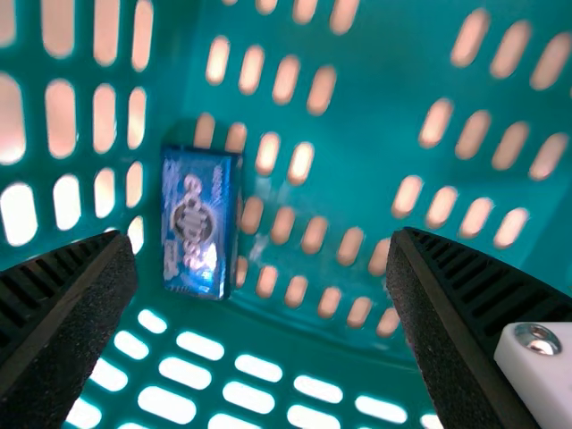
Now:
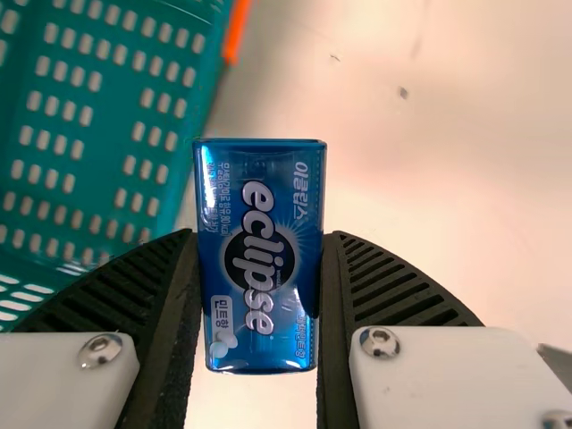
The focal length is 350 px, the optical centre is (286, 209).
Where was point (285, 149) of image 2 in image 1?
moved
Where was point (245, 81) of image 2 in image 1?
out of view
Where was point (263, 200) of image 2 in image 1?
moved
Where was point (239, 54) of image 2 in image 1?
out of view
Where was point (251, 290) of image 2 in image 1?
moved
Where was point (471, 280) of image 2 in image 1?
out of view
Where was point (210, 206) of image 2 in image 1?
moved
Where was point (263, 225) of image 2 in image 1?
moved
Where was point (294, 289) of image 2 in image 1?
moved
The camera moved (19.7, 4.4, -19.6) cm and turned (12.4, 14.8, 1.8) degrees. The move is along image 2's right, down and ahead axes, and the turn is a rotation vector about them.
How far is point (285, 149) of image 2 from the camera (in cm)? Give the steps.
In image 1: it moved, so can't triangulate
Depth by eye ~ 10.1 cm
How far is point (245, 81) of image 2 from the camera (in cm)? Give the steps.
In image 1: out of view, so can't triangulate
Depth by eye ~ 24.9 cm
